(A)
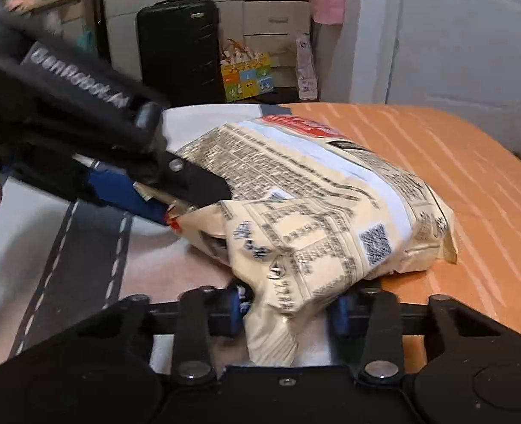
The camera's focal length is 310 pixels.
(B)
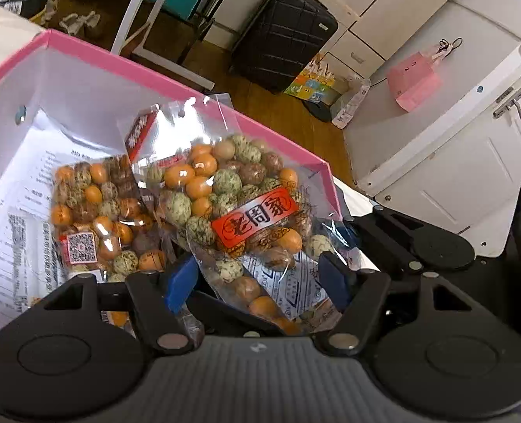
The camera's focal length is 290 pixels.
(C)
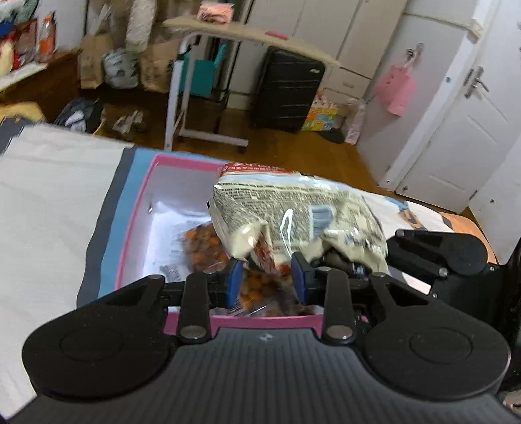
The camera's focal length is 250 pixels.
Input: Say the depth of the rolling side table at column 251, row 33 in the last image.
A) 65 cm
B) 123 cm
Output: A) 65 cm
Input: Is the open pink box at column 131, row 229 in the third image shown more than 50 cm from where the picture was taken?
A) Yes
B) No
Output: B) No
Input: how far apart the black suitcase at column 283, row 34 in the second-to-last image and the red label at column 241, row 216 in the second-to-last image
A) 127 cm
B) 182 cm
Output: A) 127 cm
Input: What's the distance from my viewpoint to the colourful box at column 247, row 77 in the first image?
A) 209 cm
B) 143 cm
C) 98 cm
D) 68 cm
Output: B) 143 cm
